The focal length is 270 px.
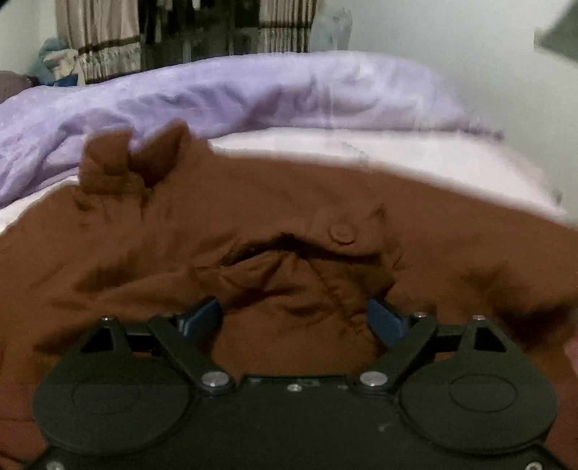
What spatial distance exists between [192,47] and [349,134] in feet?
11.05

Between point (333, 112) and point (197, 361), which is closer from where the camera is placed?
point (197, 361)

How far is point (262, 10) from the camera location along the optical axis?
1744 millimetres

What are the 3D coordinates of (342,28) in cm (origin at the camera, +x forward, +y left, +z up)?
(182.1, -38.9, 180.1)

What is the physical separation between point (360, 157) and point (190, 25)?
339.1 centimetres

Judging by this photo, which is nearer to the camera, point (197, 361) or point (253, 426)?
point (253, 426)

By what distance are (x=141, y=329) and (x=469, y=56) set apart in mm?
1559

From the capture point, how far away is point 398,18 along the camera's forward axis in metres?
1.27

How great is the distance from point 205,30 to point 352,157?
338.6 centimetres

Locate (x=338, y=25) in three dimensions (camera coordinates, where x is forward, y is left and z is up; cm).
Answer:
(180.0, -35.4, 182.5)

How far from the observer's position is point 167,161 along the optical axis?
23.4 cm

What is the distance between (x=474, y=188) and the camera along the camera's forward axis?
0.27 m

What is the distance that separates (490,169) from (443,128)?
0.16 metres

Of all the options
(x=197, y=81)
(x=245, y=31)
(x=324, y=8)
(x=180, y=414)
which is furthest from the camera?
(x=245, y=31)

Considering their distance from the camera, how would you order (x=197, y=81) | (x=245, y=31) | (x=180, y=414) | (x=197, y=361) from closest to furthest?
(x=180, y=414), (x=197, y=361), (x=197, y=81), (x=245, y=31)

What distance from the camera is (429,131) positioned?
416 millimetres

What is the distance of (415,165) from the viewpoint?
0.993 feet

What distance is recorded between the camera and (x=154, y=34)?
2180 mm

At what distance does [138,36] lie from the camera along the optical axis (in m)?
1.49

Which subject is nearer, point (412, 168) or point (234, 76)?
point (412, 168)

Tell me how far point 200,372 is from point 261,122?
411 millimetres

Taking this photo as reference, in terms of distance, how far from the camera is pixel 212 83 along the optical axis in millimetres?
385

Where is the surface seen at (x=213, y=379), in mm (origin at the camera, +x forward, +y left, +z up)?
(59, 21, -35)
